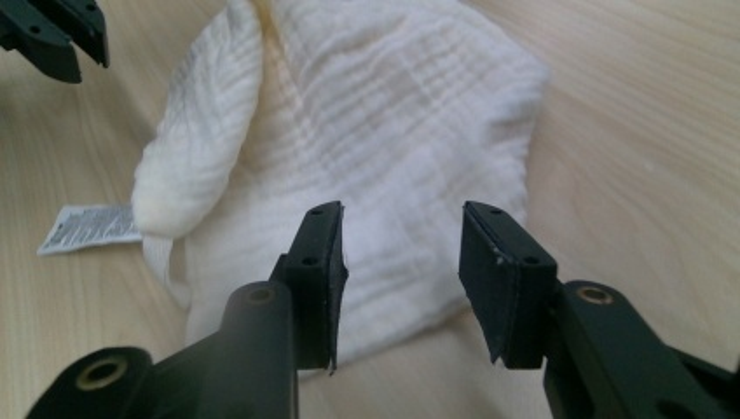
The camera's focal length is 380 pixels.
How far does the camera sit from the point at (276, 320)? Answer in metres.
Roughly 0.061 m.
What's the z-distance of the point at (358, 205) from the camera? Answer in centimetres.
That's 16.1 cm.
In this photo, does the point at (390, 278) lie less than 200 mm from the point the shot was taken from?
yep
